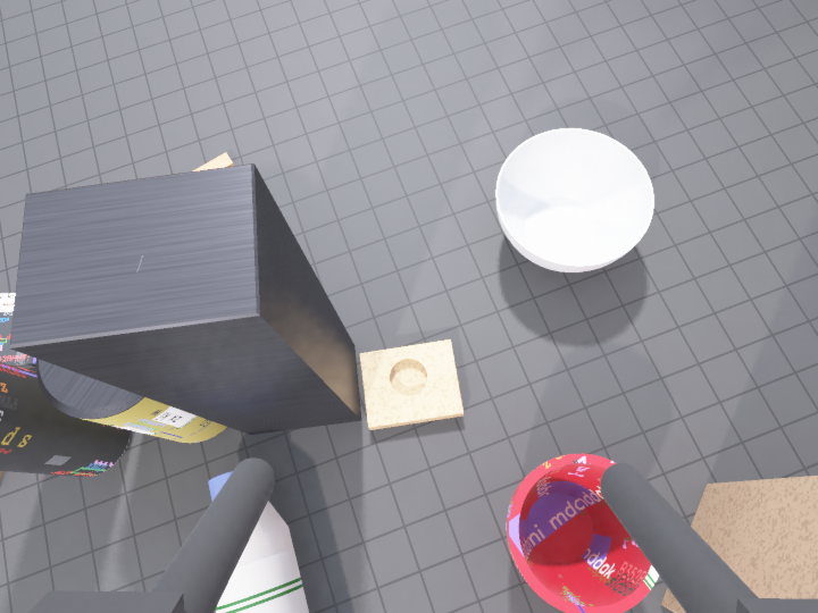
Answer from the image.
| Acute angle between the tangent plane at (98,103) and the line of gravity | 90 deg |
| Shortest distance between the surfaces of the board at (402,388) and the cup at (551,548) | 5.7 centimeters |
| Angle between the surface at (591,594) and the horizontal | 83 deg |
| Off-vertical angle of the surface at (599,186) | 36 deg |
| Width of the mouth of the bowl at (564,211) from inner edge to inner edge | 9.7 centimeters |
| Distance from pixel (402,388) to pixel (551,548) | 13.2 centimeters |
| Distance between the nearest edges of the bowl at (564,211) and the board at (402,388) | 7.3 centimeters |
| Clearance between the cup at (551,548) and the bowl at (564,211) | 11.4 centimeters |
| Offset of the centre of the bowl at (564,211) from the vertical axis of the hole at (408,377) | 15.3 centimeters |
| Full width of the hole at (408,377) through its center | 2.5 centimeters |
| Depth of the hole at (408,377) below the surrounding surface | 0.7 centimeters |
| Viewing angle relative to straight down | 19 deg |
